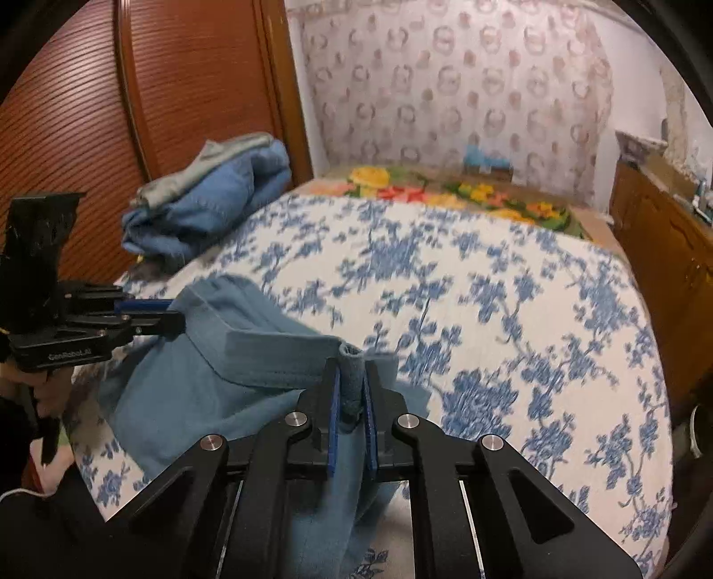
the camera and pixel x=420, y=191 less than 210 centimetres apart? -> yes
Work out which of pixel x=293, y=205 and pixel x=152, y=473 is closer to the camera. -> pixel x=152, y=473
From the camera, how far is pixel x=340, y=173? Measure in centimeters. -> 133.4
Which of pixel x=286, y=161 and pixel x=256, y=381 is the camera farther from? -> pixel x=286, y=161
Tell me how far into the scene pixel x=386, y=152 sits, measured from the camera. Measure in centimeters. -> 193.1
